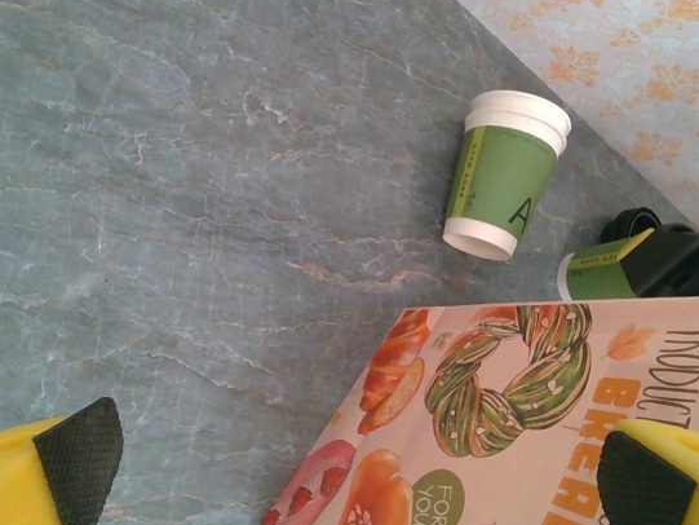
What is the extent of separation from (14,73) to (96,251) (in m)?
0.125

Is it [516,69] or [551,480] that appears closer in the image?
[551,480]

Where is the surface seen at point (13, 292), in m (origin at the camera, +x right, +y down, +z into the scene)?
(-0.208, 0.019, 0.310)

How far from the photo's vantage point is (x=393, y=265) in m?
0.435

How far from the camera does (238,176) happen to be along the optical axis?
381 mm

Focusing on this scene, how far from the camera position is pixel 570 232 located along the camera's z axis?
537 millimetres

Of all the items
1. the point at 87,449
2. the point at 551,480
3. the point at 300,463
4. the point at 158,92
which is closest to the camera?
the point at 87,449

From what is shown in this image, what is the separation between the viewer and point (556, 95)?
1.796 ft

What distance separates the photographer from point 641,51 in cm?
46.2

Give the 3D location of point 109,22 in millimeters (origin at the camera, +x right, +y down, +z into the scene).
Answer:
(-168, -167, 348)

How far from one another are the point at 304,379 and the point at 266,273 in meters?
0.086

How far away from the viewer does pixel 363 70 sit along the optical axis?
439 mm

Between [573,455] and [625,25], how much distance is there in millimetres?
400

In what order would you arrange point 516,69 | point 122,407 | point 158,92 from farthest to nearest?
1. point 516,69
2. point 158,92
3. point 122,407

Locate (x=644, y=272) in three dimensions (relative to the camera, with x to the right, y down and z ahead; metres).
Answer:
(0.225, 0.007, 0.387)

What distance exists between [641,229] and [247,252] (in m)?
0.441

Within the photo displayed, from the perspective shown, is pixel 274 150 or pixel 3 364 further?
pixel 274 150

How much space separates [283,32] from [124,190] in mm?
181

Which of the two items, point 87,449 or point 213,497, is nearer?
point 87,449

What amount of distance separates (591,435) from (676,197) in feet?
1.692

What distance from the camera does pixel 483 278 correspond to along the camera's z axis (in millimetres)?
478

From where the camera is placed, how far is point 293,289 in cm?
39.3

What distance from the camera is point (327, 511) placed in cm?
31.6
